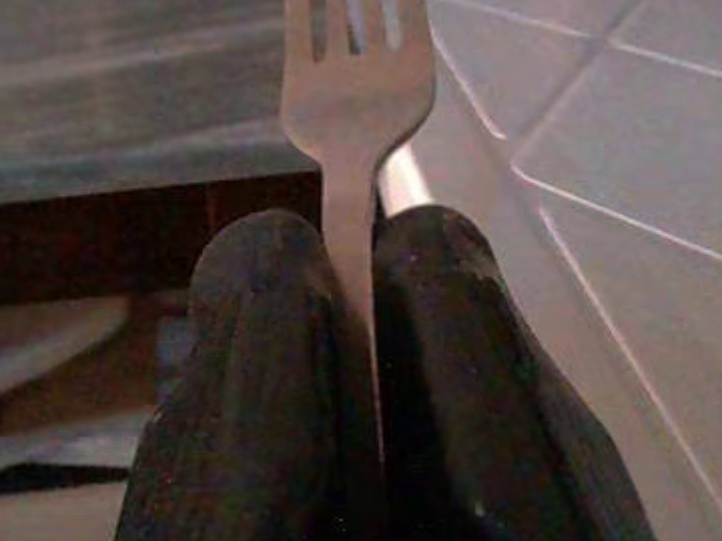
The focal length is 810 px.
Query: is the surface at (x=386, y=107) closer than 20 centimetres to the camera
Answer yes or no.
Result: yes
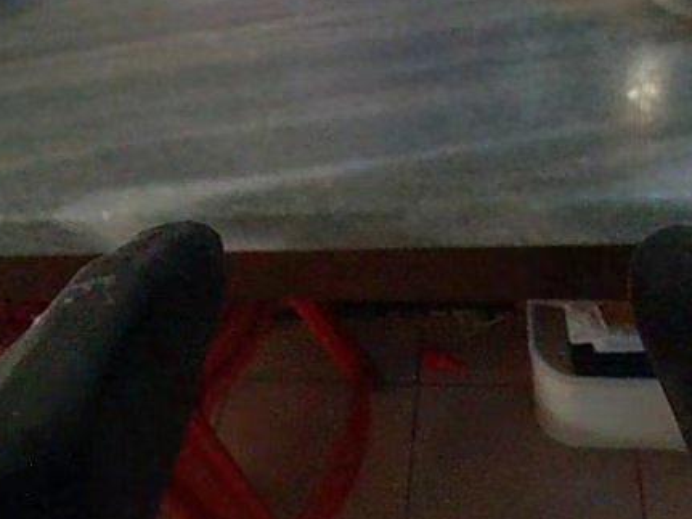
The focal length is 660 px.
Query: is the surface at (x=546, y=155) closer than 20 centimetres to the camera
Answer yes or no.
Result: yes
